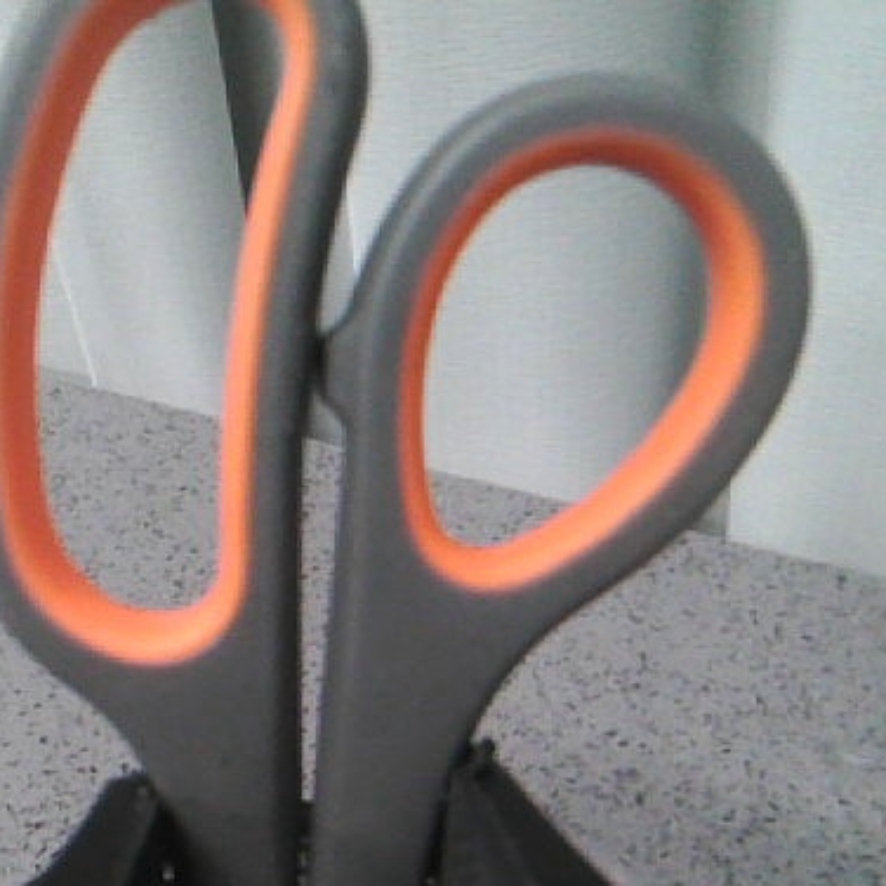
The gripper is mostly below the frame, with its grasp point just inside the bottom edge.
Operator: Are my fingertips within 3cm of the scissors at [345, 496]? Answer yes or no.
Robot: no
